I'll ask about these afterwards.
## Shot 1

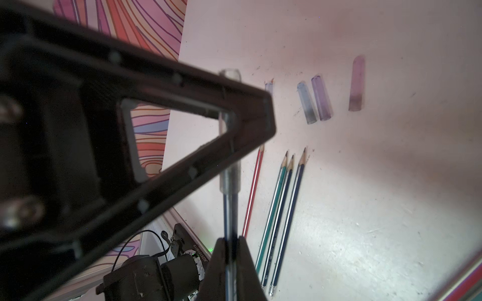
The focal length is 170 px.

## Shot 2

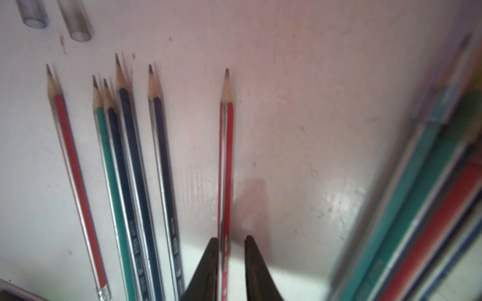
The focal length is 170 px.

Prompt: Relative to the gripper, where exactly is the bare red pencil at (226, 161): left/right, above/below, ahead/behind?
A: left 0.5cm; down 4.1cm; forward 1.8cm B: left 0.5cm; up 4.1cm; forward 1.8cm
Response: B

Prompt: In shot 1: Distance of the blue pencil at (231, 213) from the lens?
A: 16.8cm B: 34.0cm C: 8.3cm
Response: C

